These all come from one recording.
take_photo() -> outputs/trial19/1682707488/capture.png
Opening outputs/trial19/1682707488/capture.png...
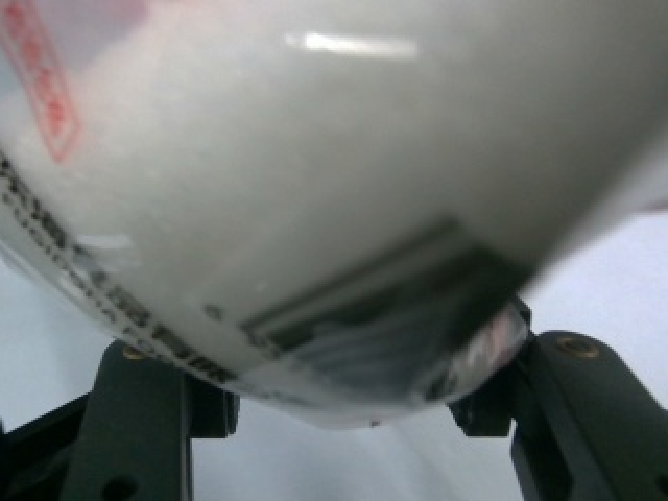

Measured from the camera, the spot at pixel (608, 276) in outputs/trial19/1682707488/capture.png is 0.162 m away.
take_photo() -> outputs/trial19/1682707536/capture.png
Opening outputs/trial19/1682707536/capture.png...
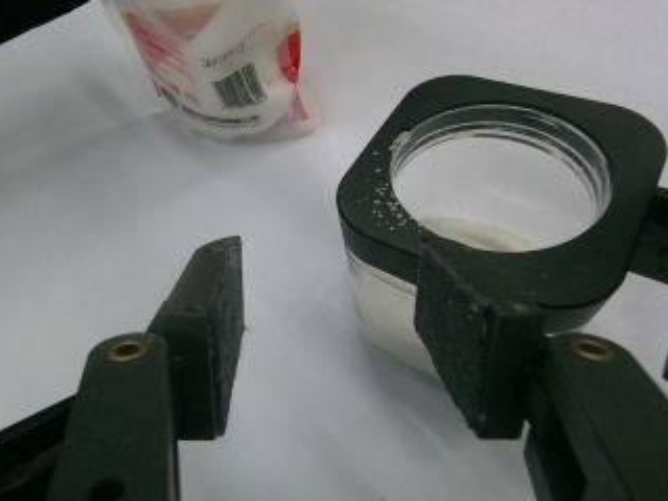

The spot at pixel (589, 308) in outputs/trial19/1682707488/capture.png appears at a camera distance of 0.155 m.
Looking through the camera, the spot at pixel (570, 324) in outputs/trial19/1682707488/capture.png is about 0.152 m away.
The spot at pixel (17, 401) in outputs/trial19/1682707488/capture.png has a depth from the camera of 0.156 m.
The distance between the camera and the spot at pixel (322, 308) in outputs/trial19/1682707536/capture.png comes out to 0.201 m.
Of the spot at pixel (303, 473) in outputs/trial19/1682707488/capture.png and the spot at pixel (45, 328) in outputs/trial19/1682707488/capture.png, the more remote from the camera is the spot at pixel (45, 328) in outputs/trial19/1682707488/capture.png.
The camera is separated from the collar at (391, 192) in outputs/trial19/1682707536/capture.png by 0.127 m.
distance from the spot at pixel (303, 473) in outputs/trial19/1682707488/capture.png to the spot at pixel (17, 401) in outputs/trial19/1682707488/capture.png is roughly 0.110 m
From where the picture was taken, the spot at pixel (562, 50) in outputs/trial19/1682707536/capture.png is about 0.278 m away.
